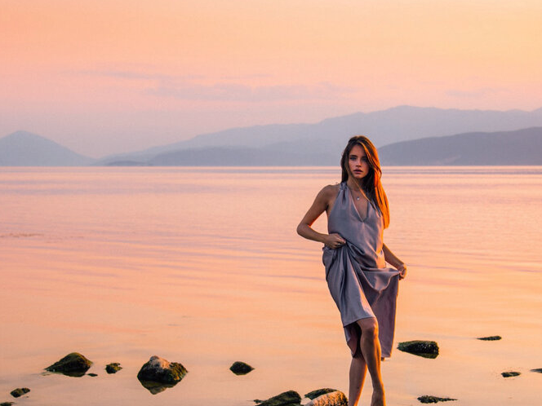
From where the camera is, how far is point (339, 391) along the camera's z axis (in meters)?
8.79

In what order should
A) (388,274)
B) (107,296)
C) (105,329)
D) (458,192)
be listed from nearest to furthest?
(388,274) → (105,329) → (107,296) → (458,192)

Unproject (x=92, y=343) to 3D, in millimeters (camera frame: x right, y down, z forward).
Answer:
(-2589, 2047, 12266)

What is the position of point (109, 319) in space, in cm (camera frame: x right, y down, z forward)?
(-269, 196, 1409)

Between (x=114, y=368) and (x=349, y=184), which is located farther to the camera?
(x=114, y=368)

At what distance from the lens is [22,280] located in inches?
743

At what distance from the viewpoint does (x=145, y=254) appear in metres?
24.4

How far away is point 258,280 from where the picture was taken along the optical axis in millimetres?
18973

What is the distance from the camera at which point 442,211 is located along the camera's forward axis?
44.7 meters

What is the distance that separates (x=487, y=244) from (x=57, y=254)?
1351 cm

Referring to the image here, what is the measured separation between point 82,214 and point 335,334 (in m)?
31.1

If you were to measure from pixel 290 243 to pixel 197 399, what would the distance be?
18.6 m

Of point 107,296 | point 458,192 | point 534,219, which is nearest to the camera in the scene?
point 107,296

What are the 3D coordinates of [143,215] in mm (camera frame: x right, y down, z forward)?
(-6320, 641, 42061)

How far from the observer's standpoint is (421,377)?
33.7ft

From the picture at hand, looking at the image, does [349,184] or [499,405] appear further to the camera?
[499,405]

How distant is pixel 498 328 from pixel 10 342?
7449 millimetres

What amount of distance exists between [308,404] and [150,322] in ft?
19.7

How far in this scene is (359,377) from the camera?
283 inches

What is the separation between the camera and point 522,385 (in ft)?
32.0

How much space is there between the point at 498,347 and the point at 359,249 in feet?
18.0

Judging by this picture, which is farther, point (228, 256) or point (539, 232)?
point (539, 232)

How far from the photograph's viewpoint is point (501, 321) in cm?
1384
